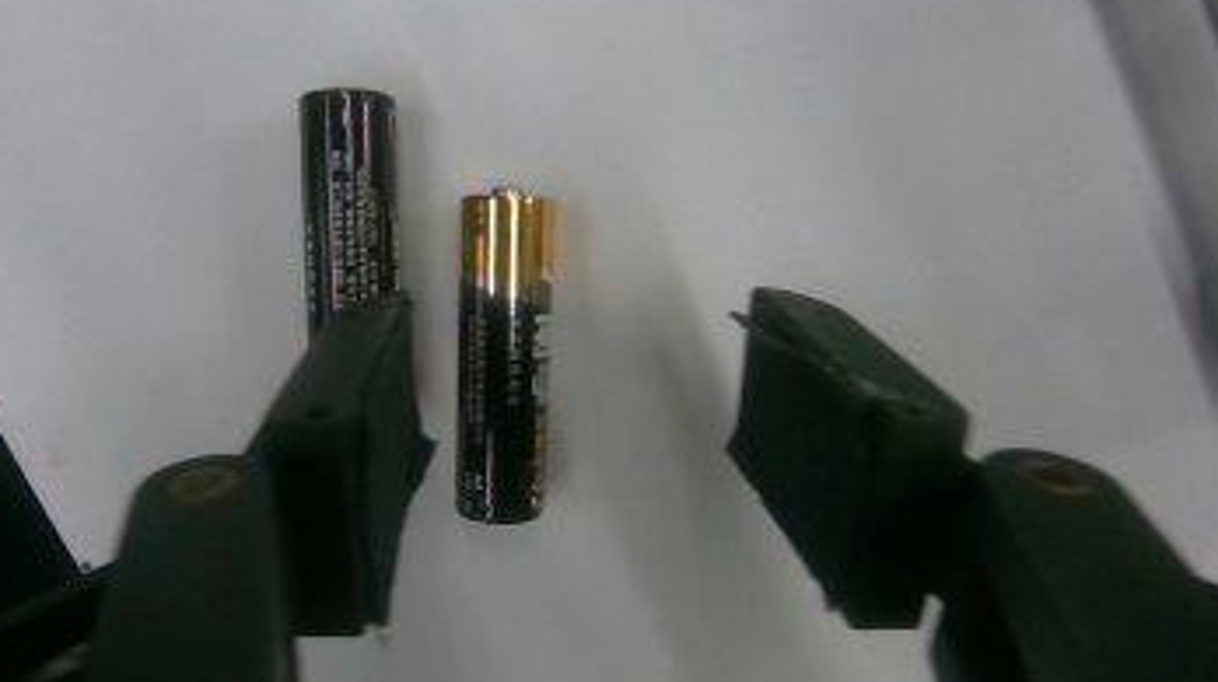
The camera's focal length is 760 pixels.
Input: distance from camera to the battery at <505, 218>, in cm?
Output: 10.9 cm
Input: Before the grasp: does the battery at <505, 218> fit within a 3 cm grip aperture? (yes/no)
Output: yes
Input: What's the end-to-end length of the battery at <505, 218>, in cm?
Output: 4.9 cm
